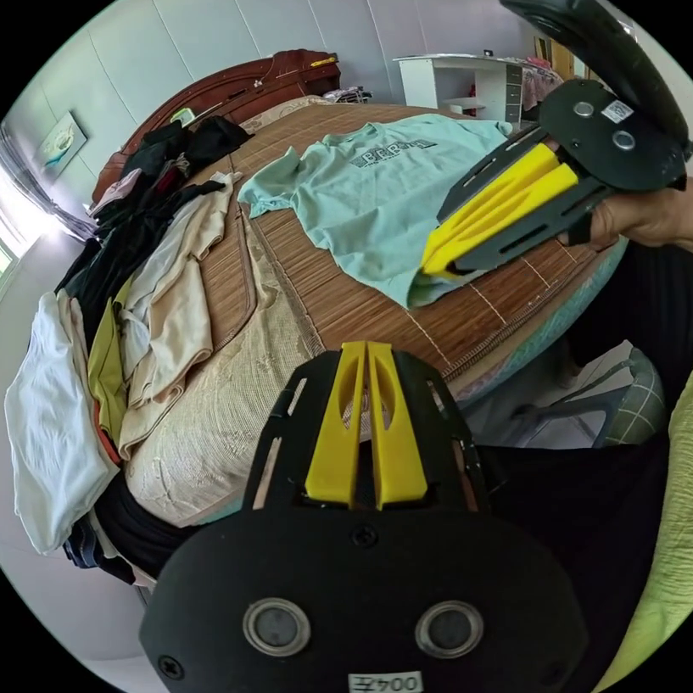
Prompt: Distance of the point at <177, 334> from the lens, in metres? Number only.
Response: 0.288

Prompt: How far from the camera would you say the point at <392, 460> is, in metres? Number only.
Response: 0.067

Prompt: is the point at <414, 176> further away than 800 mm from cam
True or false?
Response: false

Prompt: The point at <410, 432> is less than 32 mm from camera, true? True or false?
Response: false

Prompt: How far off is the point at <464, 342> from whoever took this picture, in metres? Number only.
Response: 0.165

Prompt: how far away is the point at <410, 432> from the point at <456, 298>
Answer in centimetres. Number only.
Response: 13.9

